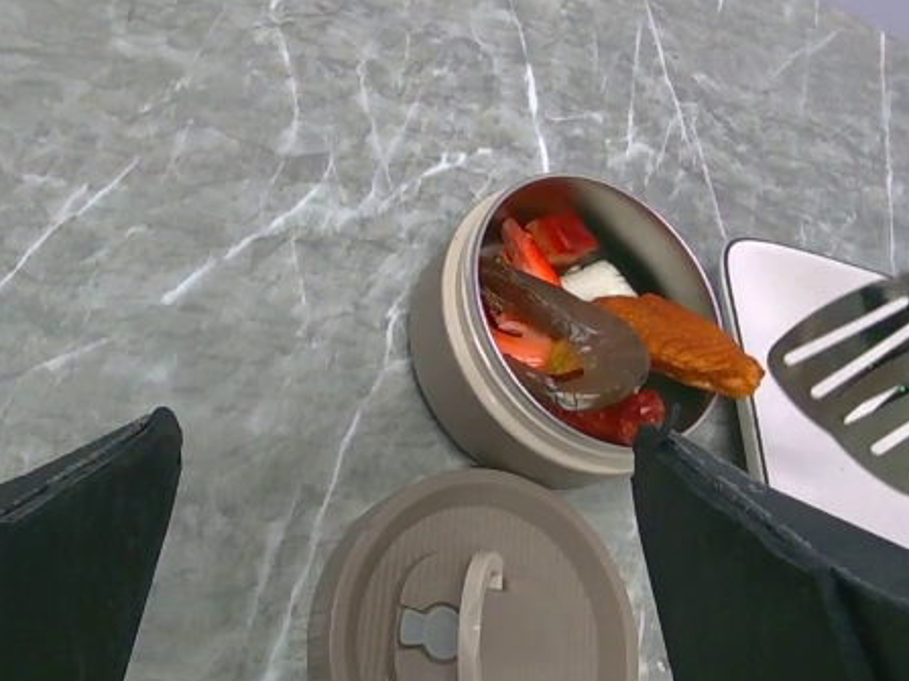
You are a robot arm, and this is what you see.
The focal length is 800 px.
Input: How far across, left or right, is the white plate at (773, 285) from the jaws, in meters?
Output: Close to 0.168 m to the right.
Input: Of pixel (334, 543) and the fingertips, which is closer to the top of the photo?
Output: The fingertips are nearer the top of the photo than pixel (334, 543).
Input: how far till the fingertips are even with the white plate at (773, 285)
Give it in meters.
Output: Roughly 0.188 m ahead of the tips.
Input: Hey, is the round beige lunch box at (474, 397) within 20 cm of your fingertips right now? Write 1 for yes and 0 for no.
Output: 1
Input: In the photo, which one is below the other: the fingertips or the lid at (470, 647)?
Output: The lid at (470, 647) appears below the fingertips in the photo.
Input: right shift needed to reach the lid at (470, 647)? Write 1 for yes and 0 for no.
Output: 1
